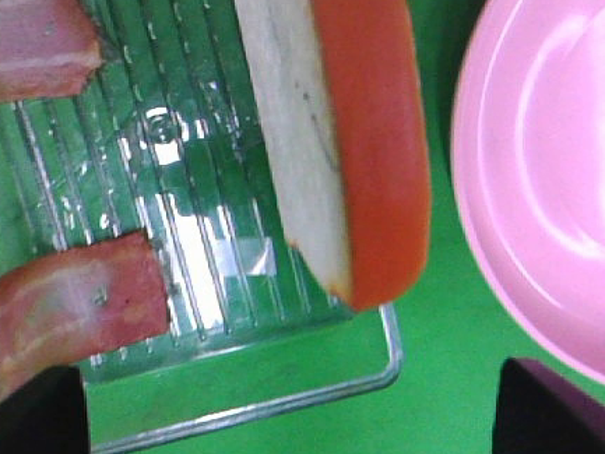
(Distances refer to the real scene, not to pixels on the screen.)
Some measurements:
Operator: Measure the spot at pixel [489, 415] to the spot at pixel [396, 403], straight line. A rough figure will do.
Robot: Around 0.04 m.
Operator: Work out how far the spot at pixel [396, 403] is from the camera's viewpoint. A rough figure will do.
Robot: Around 0.29 m.
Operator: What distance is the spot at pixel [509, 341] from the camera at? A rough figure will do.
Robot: Around 0.29 m.
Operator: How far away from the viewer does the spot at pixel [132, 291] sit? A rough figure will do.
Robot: Around 0.27 m.
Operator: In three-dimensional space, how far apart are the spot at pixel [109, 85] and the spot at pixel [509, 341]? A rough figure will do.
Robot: Around 0.19 m.
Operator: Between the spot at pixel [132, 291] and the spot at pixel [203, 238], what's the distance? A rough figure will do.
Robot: Around 0.03 m.
